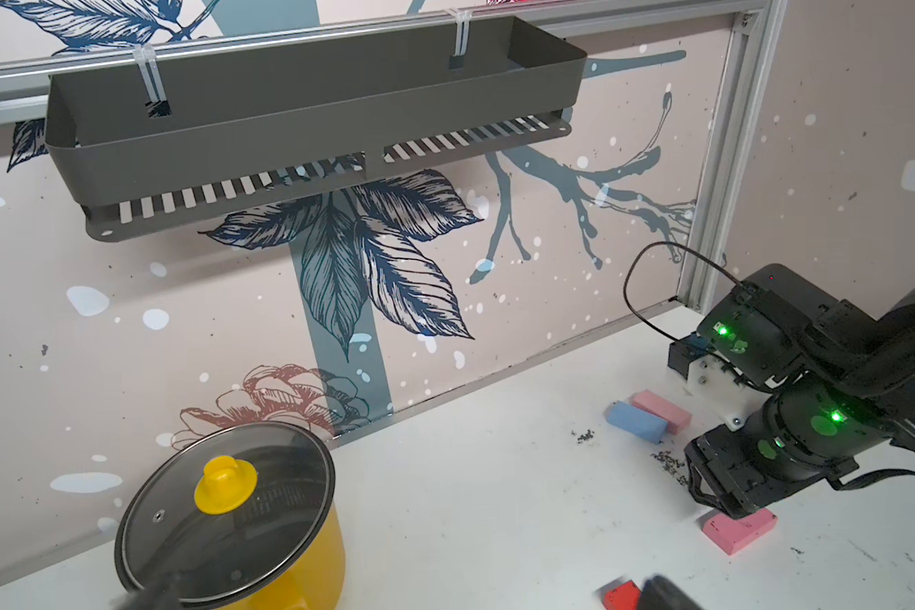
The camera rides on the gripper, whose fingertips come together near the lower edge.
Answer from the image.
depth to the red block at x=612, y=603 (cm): 39.8
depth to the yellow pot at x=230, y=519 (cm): 35.6
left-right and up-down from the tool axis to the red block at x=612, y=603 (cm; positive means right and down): (+17.8, +28.5)
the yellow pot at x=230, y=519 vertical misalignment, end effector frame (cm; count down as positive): +19.2
